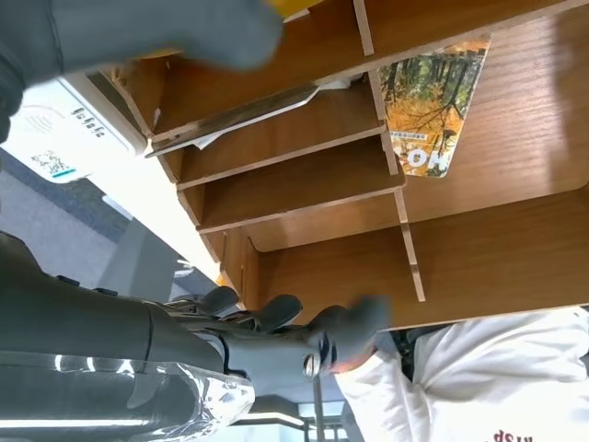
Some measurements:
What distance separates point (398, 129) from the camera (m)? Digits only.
0.209
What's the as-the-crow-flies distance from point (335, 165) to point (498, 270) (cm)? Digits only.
10.4
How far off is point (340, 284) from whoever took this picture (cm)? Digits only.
23.7
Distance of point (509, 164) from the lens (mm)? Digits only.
218
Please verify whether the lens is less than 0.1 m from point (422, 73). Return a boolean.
false
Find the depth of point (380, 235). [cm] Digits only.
24.5
